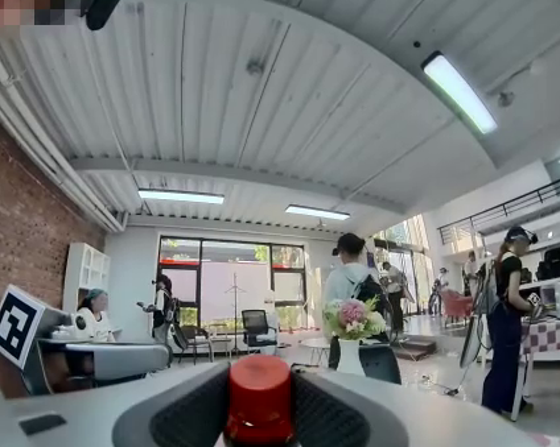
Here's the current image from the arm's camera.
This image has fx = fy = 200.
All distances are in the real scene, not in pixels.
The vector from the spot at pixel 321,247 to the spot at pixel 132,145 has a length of 4.47 m.
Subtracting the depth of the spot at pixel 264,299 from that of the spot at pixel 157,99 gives -2.41 m.
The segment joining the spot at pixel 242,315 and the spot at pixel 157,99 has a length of 3.47 m.
